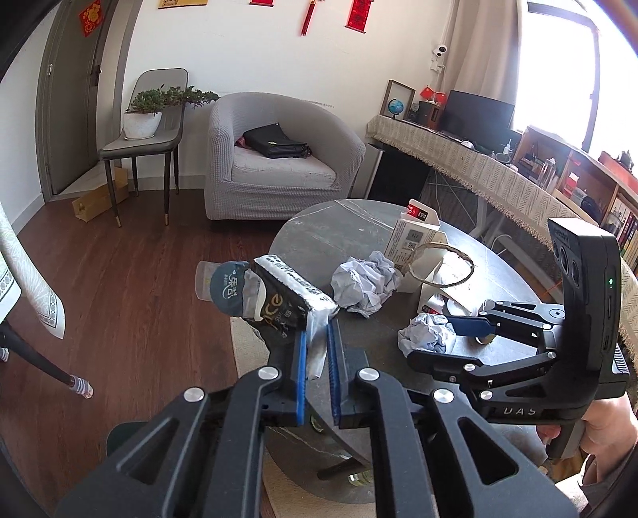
Which is further off, the spot at pixel (185, 74) or the spot at pixel (462, 97)?
A) the spot at pixel (462, 97)
B) the spot at pixel (185, 74)
A)
Compare the depth of the spot at pixel (342, 124) and the spot at pixel (440, 230). Which is farther?
A) the spot at pixel (440, 230)
B) the spot at pixel (342, 124)
B)
Is the distance from the camera to the spot at pixel (380, 69) smaller than the distance from the camera to the spot at pixel (188, 334)?
A) No
B) Yes
A)
How far off is the spot at pixel (188, 334) from the spot at pixel (380, 69)?
A) 80.2 centimeters
B) 188.6 centimeters
C) 123.0 centimeters
D) 52.3 centimeters
B)
If I'm looking through this camera, how far away is the spot at pixel (223, 305)?
A) 15.0 centimeters
B) 10.6 centimeters
A)
